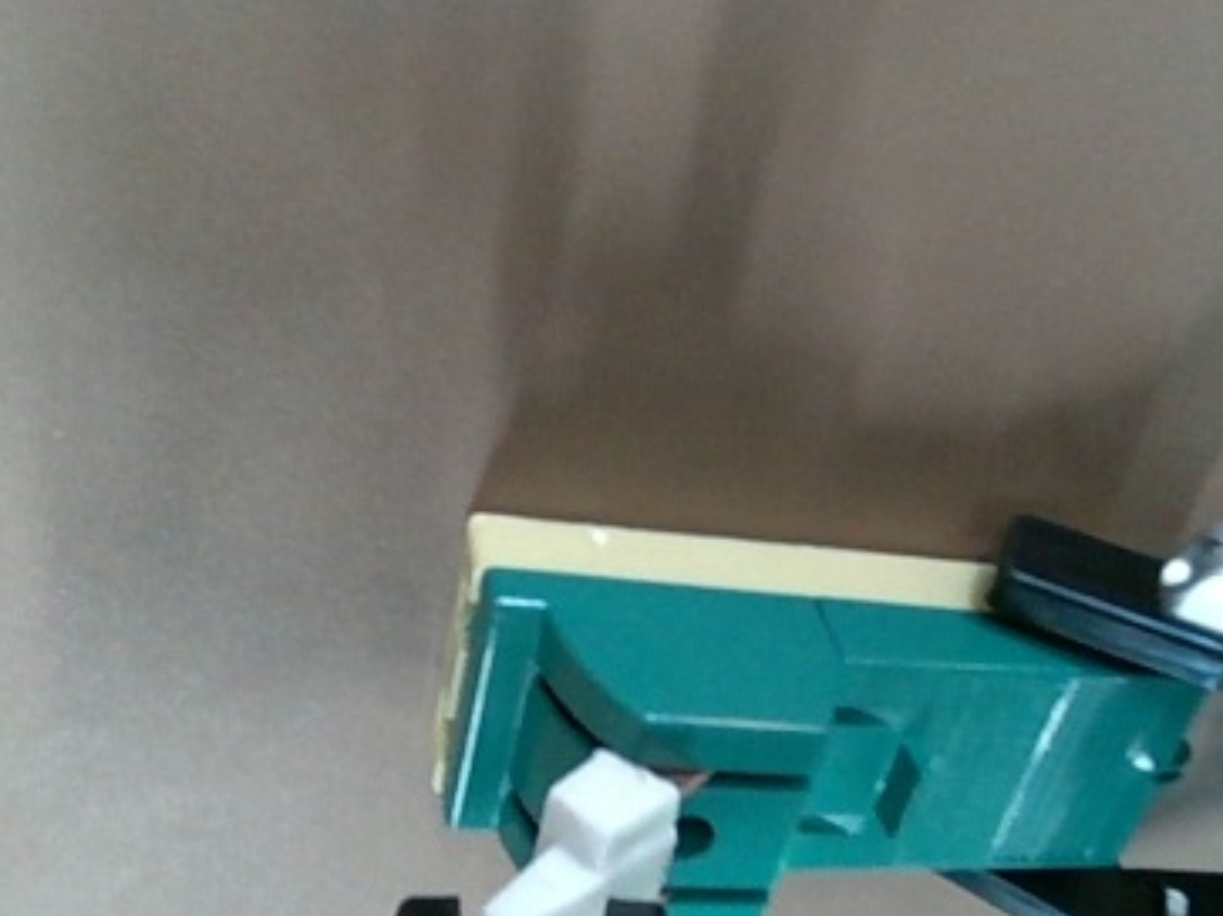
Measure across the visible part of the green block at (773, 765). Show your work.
Actual size ≈ 10.3 cm
Edges: (454, 736), (1148, 800)
Size in pixels = √((1148 − 454)² + (800 − 736)²) = 697 px
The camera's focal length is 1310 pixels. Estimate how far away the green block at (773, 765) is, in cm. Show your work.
Distance = focal length × actual size / size in pixels = 1310 × 10.3 / 697 = 19.4 cm
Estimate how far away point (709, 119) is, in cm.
16.9
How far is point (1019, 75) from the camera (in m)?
0.17
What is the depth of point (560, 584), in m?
0.17
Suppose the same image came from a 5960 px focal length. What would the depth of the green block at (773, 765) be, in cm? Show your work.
Distance = focal length × actual size / size in pixels = 5960 × 10.3 / 697 = 88.1 cm
